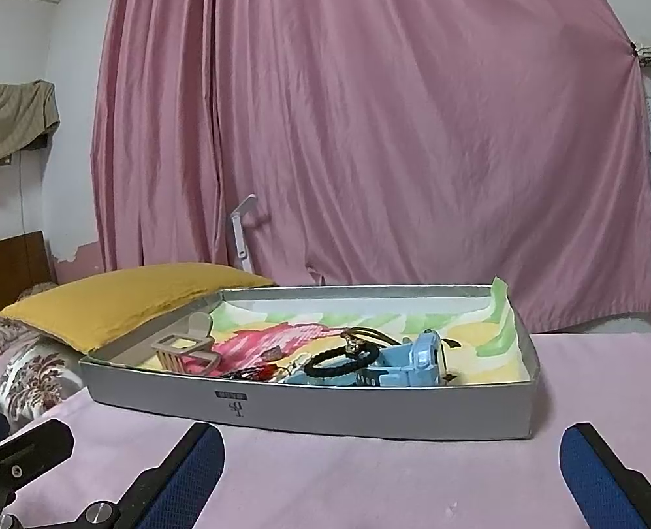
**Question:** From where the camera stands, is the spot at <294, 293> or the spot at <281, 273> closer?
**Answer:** the spot at <294, 293>

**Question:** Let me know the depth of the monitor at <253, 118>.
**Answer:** monitor not found

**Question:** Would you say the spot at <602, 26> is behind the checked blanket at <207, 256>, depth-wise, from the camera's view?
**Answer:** can't see any checked blanket

